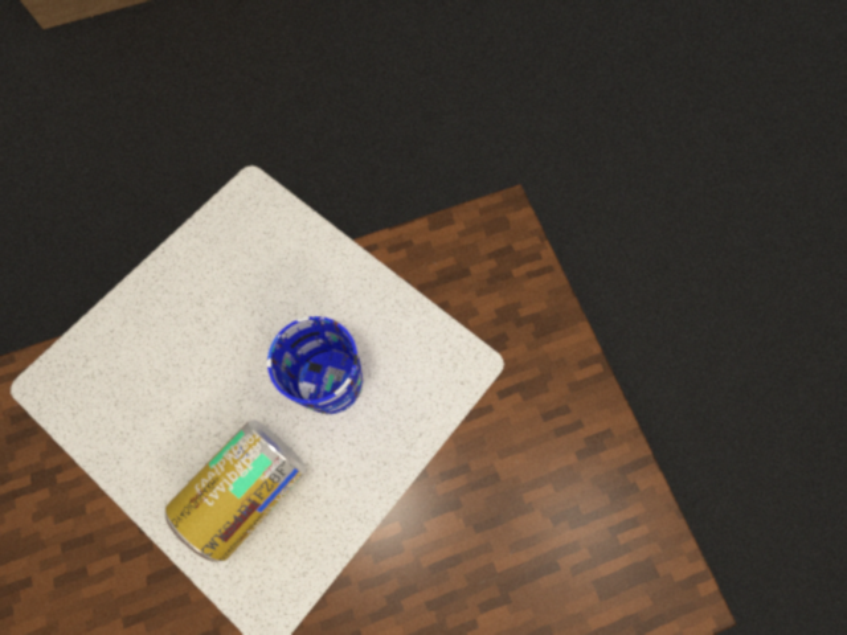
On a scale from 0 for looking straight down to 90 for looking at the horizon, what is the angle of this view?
19°
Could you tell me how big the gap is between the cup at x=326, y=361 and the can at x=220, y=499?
37mm
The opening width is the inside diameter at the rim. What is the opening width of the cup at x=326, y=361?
74mm
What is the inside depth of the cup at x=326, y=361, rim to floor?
93mm
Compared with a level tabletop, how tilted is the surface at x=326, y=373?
0°
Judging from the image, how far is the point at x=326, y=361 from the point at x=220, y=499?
169mm
